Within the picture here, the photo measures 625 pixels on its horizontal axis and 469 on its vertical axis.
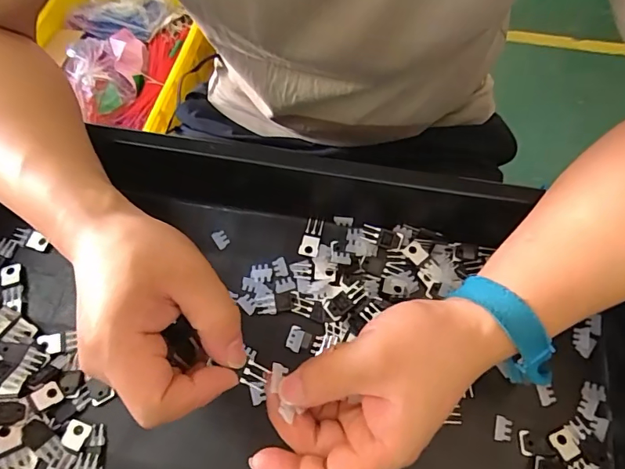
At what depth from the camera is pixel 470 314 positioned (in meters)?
0.25

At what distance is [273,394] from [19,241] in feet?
0.91

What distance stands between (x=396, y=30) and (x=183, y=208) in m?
0.22

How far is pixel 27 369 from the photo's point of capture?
336mm

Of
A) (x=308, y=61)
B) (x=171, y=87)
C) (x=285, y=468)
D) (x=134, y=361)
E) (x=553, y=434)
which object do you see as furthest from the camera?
(x=171, y=87)

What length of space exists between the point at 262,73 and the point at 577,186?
271 millimetres

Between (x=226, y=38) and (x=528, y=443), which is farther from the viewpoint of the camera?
(x=226, y=38)

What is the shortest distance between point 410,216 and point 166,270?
0.733 feet

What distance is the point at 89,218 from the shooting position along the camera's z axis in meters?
0.25

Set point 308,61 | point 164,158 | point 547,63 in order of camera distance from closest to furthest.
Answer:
point 308,61 < point 164,158 < point 547,63

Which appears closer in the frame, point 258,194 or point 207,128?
point 258,194

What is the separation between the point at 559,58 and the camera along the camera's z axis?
4.642 feet

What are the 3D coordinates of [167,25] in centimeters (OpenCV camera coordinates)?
(-42.5, -61.3, 134.7)

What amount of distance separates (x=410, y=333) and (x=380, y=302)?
0.367ft

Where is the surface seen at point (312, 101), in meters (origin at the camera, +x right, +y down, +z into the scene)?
(0.000, -0.121, 0.419)

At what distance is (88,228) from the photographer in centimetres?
25.0

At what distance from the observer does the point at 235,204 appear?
0.41 meters

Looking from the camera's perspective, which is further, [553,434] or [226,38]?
[226,38]

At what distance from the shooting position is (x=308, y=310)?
36.1cm

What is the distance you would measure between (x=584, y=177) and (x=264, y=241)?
0.24m

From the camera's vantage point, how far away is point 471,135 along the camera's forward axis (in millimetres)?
566

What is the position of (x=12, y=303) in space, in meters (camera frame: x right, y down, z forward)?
(-0.239, 0.055, 0.366)

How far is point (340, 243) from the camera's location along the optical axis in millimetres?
383
